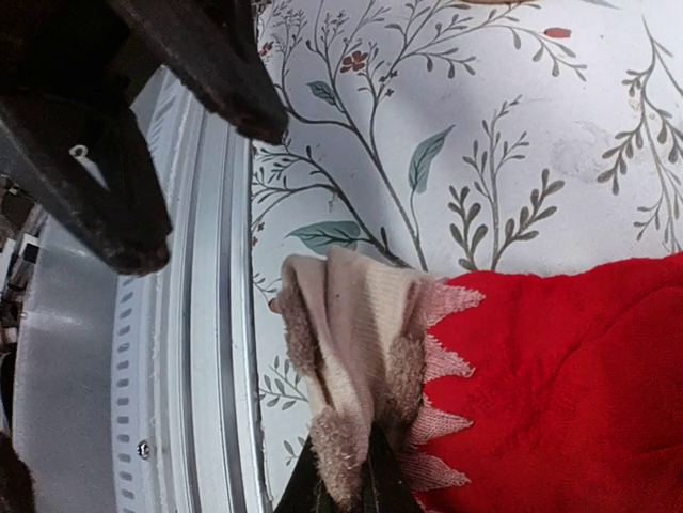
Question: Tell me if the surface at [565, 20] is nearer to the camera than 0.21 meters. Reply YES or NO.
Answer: YES

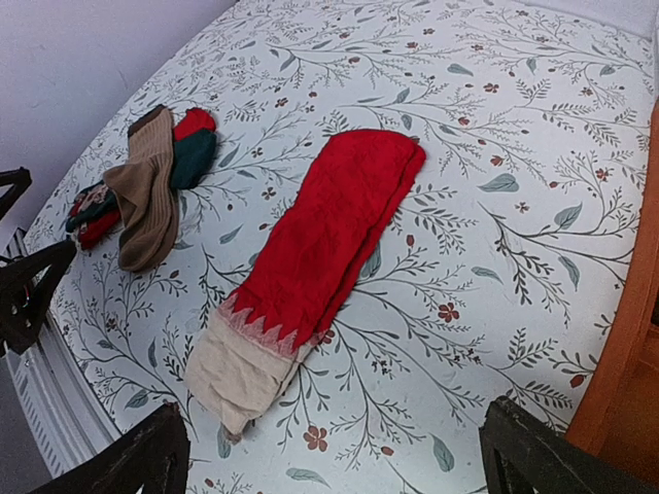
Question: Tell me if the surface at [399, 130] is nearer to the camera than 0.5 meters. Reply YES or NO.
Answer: YES

